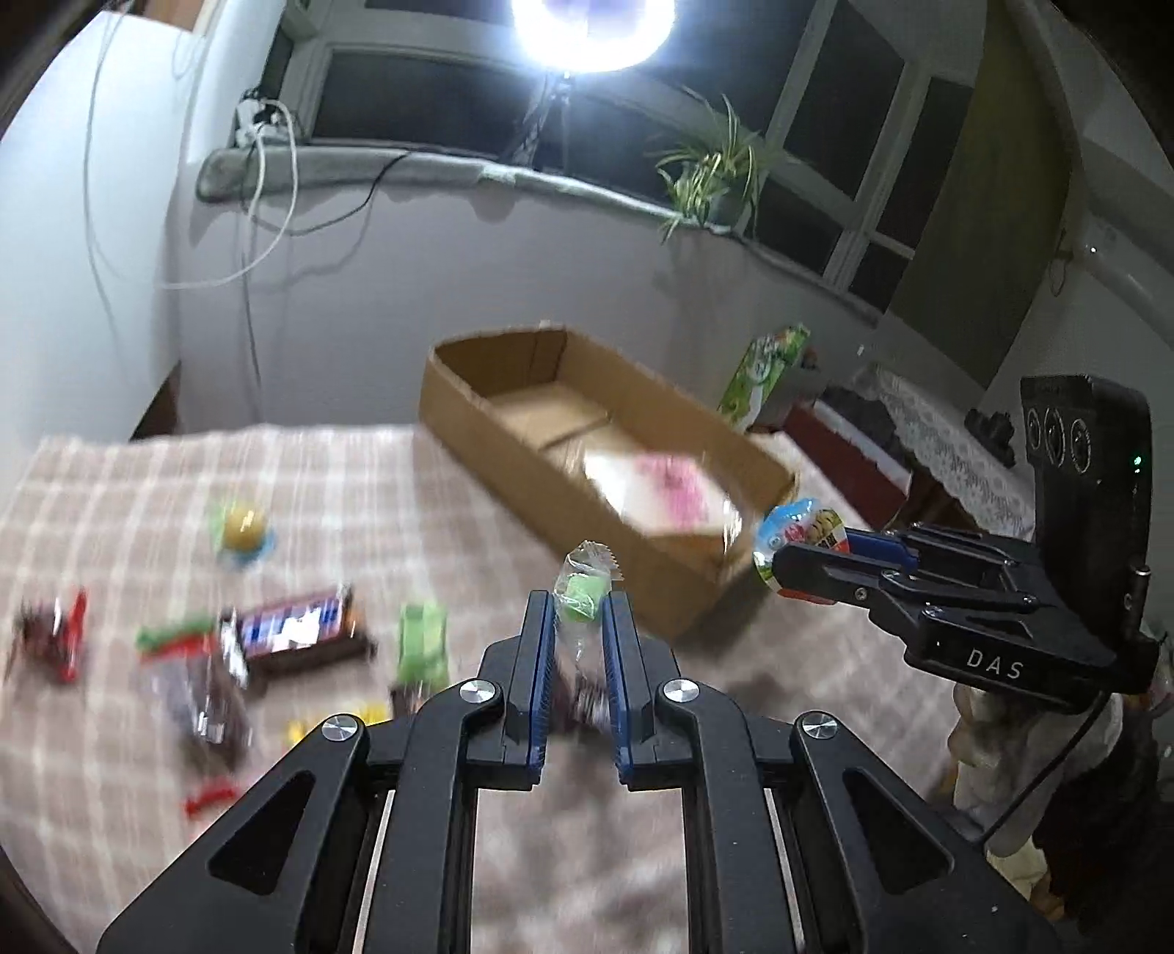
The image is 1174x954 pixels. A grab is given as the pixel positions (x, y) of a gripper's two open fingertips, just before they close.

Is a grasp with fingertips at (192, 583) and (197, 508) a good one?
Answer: No

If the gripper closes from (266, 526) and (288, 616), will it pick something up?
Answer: No

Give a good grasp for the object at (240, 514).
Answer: [[240, 499], [255, 579]]

